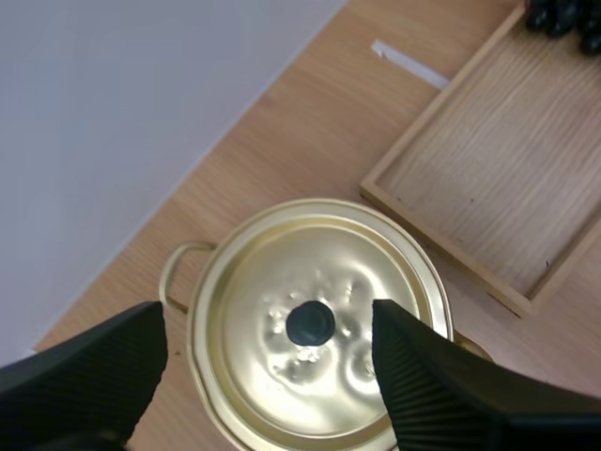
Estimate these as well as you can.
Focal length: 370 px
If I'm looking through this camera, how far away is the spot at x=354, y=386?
Close to 24.5 centimeters.
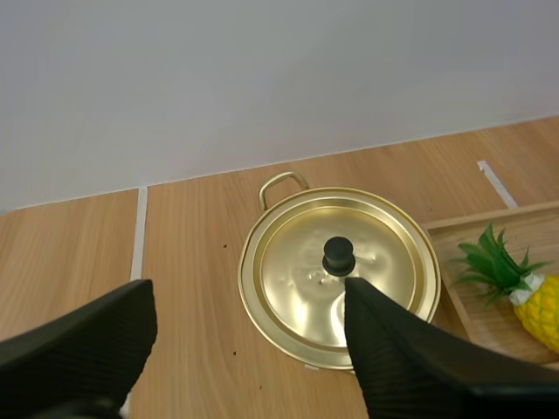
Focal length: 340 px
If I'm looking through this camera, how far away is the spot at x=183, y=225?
Close to 42.5 centimeters.
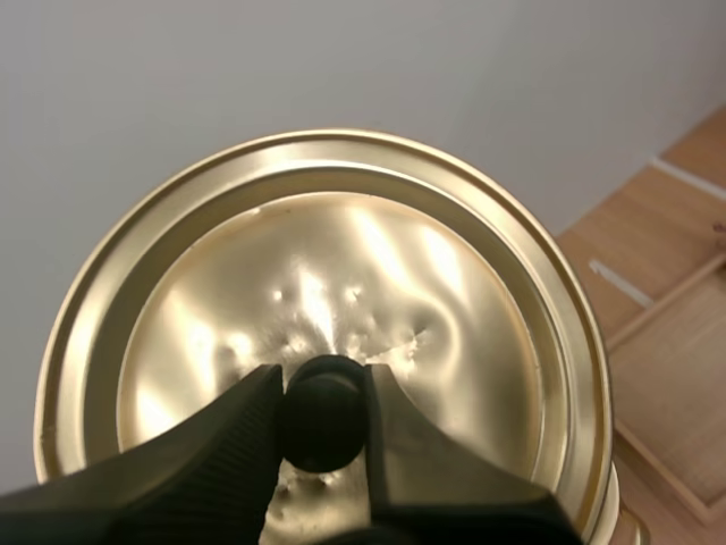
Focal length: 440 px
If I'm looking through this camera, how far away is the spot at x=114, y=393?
Close to 13.9 centimeters.
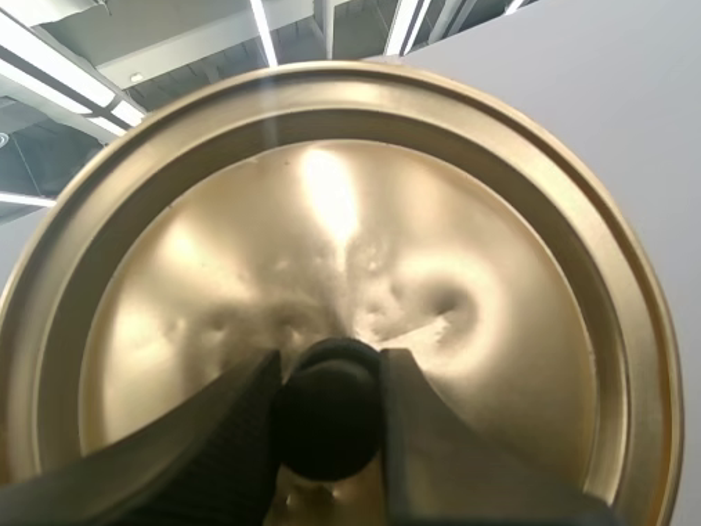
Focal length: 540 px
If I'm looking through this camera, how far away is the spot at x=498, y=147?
Close to 13.1 centimeters.
